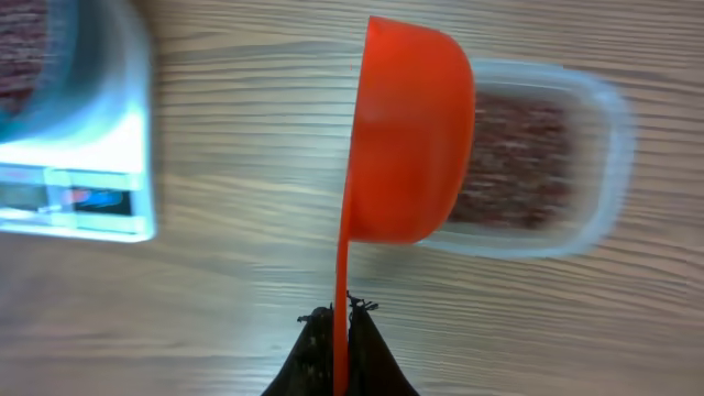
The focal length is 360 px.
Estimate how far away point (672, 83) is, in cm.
26.9
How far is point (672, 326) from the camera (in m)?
0.297
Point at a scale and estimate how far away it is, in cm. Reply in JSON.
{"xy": [77, 194], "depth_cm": 30.0}
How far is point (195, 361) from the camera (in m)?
0.338
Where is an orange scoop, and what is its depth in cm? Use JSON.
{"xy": [414, 111], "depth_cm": 9.1}
